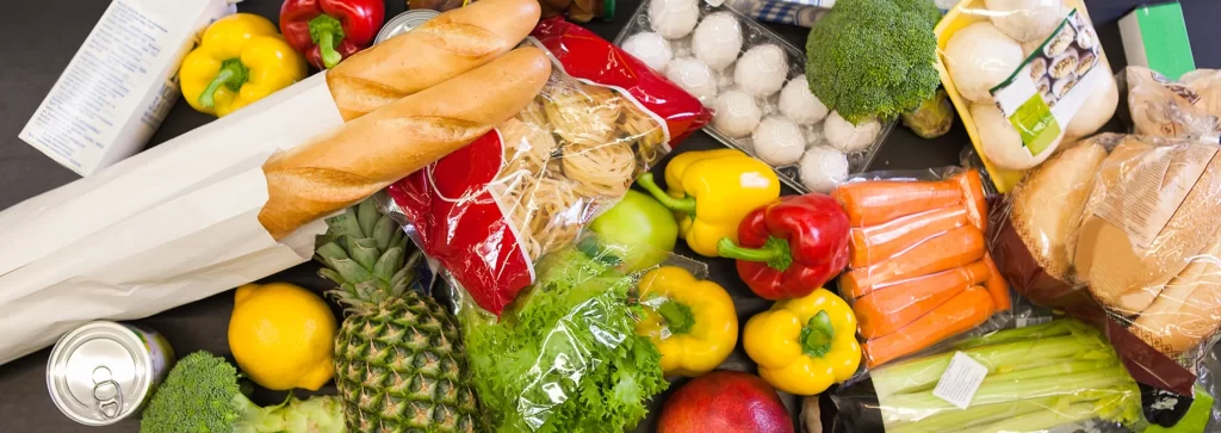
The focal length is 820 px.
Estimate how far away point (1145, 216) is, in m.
0.573
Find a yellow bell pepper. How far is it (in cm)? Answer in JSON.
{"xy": [713, 193], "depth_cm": 61.4}
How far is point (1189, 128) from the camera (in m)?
0.630
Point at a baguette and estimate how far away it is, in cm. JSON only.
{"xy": [396, 140], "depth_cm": 53.7}
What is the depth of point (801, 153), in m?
0.657
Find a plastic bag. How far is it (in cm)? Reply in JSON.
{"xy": [545, 165], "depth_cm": 56.1}
